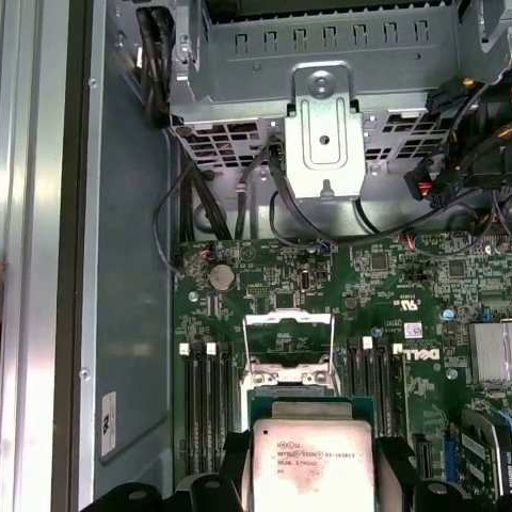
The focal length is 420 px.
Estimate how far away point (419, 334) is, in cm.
31.8
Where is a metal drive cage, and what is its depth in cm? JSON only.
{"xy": [320, 118], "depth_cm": 25.9}
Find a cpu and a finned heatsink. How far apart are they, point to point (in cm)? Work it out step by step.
Cpu: pixel (309, 462), depth ≈ 14.0 cm
Finned heatsink: pixel (504, 353), depth ≈ 30.2 cm
Difference across the image ≈ 15.9 cm
Depth difference = 30.2 - 14.0 = 16.2 cm
Distance = √(difference across the image² + depth difference²) = √(15.9² + 16.2²) = 22.7 cm
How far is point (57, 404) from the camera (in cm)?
18.3
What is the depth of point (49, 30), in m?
0.399
